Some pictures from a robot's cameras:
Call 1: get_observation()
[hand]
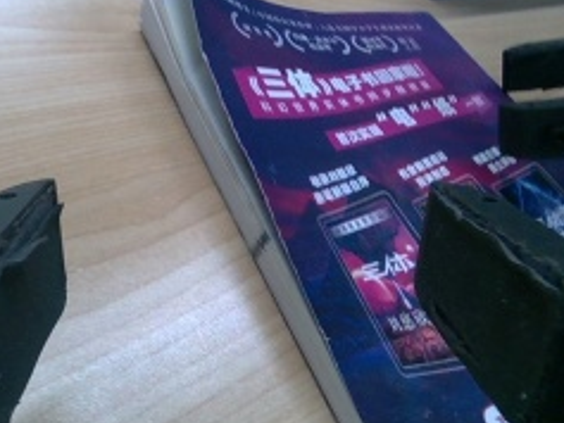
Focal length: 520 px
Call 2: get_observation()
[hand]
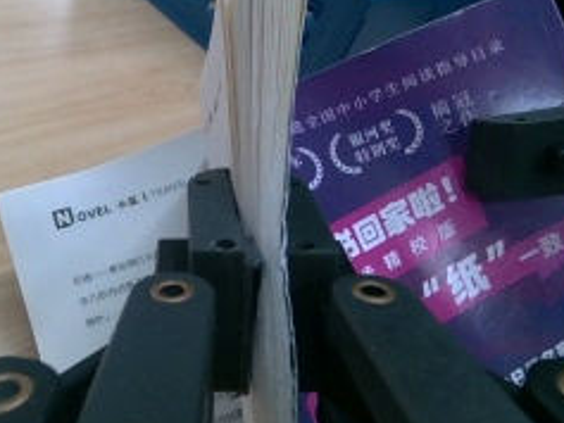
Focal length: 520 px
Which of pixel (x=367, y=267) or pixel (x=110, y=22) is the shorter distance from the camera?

Pixel (x=367, y=267)

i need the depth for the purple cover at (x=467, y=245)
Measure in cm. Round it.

17 cm

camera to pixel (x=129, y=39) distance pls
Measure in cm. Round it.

32 cm

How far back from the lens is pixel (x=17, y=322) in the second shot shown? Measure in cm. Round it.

17 cm

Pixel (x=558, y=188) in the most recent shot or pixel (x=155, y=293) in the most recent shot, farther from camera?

Pixel (x=558, y=188) in the most recent shot

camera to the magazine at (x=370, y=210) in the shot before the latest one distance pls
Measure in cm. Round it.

20 cm

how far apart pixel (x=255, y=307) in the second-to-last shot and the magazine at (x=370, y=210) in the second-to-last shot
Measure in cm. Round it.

6 cm

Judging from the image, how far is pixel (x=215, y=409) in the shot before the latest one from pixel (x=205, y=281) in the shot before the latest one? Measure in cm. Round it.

4 cm

